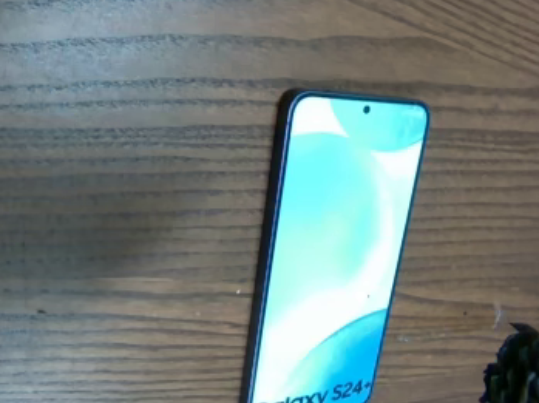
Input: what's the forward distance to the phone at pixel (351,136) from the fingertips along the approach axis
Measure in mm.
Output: 124 millimeters.
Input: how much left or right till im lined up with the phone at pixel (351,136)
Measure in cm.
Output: 5.3 centimeters to the right.
